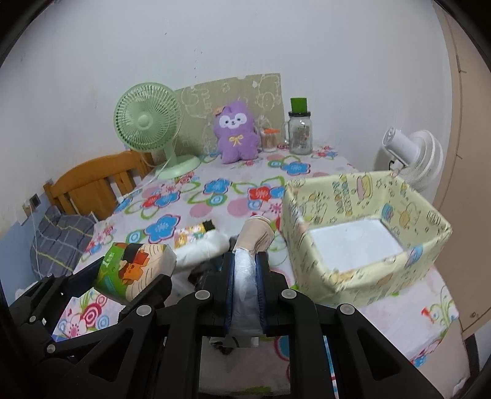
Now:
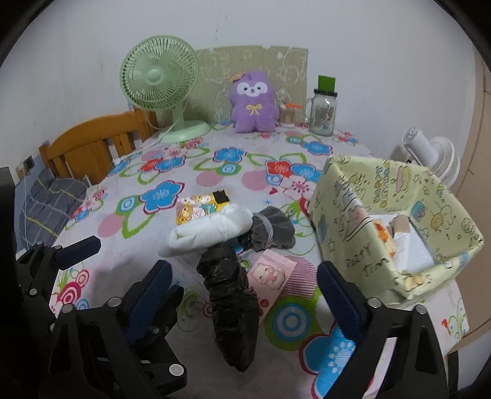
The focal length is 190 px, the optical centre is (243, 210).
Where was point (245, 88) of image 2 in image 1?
[227, 121]
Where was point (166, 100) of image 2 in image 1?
[158, 141]
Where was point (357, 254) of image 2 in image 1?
[303, 260]
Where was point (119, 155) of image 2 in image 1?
[121, 193]
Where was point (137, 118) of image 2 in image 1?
[134, 157]
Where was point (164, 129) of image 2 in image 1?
[159, 166]
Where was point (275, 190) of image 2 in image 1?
[255, 214]
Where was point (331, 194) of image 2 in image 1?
[288, 214]
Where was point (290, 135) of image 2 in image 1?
[272, 159]
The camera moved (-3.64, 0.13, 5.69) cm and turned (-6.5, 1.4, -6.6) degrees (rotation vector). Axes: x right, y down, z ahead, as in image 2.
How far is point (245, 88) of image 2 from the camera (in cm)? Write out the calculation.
Same point in image 1: (227, 121)
Lens distortion: too large to triangulate
Estimated depth ≈ 47.5 cm
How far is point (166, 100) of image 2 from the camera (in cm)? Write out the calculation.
Same point in image 1: (158, 141)
Lens distortion: too large to triangulate
Estimated depth ≈ 39.6 cm
